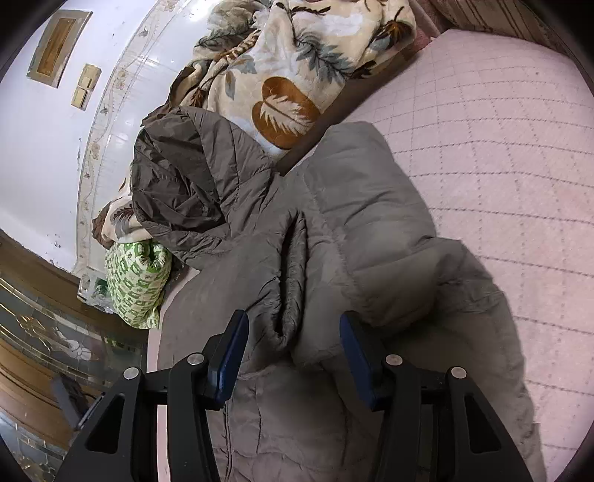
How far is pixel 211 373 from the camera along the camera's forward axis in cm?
6.9

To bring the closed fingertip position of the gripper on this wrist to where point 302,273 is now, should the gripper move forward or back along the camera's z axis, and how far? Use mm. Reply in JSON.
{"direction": "forward", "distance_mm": 34}

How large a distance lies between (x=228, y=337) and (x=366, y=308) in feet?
0.249

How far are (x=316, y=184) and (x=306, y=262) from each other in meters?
0.073

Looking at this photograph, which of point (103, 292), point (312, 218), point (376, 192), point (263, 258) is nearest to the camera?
point (376, 192)

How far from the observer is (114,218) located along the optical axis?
0.474 metres

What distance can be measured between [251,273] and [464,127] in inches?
9.34

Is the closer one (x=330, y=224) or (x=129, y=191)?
(x=330, y=224)

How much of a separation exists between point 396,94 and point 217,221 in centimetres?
38.3

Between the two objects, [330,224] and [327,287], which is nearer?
[327,287]

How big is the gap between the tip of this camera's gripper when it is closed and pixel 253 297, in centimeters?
4.0

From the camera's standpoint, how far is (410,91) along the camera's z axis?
8.80 inches

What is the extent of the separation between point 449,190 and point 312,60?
27.1 cm

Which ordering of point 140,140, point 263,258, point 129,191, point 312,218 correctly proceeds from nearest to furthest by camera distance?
point 263,258
point 312,218
point 140,140
point 129,191

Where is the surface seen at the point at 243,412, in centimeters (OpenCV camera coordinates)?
(-4.9, 15.5, 18.2)

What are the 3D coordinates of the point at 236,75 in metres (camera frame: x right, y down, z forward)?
(-0.103, -0.330, 0.311)

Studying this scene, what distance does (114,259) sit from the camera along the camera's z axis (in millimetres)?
539

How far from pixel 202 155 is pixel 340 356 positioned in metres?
0.352

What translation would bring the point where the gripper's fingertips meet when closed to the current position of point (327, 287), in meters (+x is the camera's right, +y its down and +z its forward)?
(0.021, -0.016, 0.016)

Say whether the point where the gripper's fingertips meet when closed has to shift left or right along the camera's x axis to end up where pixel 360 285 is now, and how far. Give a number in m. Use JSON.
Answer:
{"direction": "right", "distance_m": 0.039}

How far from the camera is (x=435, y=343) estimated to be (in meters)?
0.096

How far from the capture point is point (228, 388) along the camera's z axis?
7.2cm

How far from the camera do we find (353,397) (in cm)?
11.7

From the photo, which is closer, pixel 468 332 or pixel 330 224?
pixel 468 332

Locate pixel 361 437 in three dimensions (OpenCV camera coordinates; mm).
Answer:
(40, 106, 97)

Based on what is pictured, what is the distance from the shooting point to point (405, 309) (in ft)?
0.349

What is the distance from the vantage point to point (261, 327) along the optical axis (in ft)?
0.468
